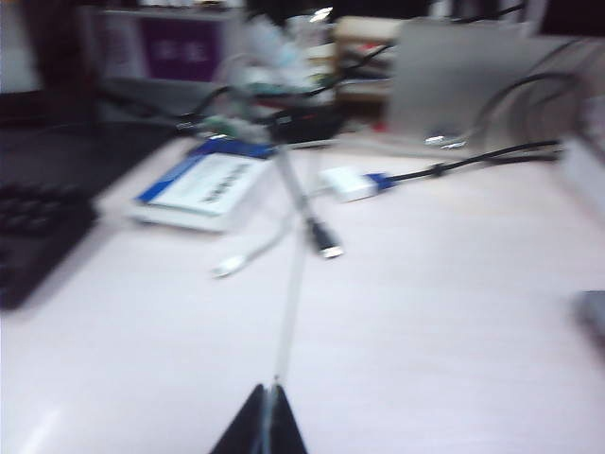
Q: How far do I need to slide sideways to line up with the white-blue box located at 203,189? Answer in cm. Answer in JSON. Count right as positive.
A: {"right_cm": -10.5}
Q: The white-blue box located at 203,189 — how far ahead of the fingertips along the approach axis? Answer in cm. Answer in JSON.
A: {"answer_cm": 34.4}
